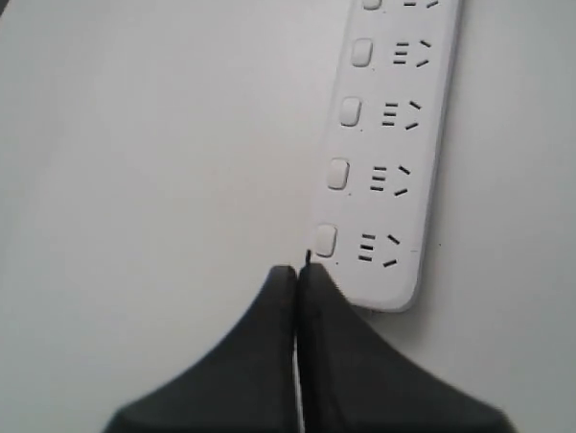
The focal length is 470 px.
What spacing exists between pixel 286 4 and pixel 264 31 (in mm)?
28

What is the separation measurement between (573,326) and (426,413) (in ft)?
0.778

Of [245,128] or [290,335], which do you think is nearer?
[290,335]

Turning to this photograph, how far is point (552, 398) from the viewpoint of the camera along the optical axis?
254 millimetres

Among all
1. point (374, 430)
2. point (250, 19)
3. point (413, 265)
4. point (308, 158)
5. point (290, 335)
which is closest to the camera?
point (374, 430)

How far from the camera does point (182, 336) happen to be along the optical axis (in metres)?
0.333

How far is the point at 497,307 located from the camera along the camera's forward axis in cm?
27.2

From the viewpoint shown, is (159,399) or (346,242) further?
(346,242)

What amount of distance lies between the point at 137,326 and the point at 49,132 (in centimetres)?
20.2

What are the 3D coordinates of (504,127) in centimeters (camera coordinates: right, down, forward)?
(13.6, -5.6, 29.4)

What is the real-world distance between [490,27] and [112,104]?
304 mm

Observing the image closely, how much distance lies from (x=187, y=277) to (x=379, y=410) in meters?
0.286

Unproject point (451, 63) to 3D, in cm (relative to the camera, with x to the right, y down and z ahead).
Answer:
(10.6, -9.8, 30.0)

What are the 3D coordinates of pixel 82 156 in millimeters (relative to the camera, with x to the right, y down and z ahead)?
(-174, -52, 404)

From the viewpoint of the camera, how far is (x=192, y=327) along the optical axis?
33.2 cm

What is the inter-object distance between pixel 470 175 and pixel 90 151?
0.994 feet

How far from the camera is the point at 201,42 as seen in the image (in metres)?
0.391

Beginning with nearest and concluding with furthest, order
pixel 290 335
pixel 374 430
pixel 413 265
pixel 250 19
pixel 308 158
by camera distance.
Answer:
pixel 374 430 → pixel 290 335 → pixel 413 265 → pixel 308 158 → pixel 250 19

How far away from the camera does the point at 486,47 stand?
1.017 ft

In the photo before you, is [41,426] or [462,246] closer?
[462,246]

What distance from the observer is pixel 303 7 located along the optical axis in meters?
0.366

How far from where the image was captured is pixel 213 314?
0.329 metres

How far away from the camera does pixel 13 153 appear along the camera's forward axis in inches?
16.99
